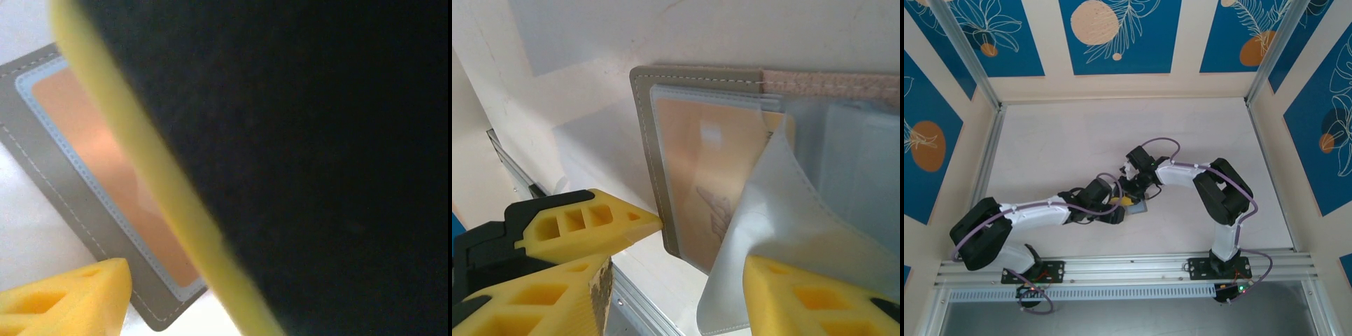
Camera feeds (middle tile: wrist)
The gripper should point straight at the card holder at <644, 140>. How far must it move in each in-plane direction?
1.6 centimetres to the left, then 2.4 centimetres up.
Which way should the end effector shift to line up with the orange-tan credit card at <711, 168>, left or right?
Right.
How far is it, along the gripper's heading, from the fingertips to the card holder at <644, 140>?
About 5.6 centimetres.
Measured only along the gripper's pointing direction, how far away from the fingertips is the orange-tan credit card at <711, 168>?
About 2.8 centimetres.
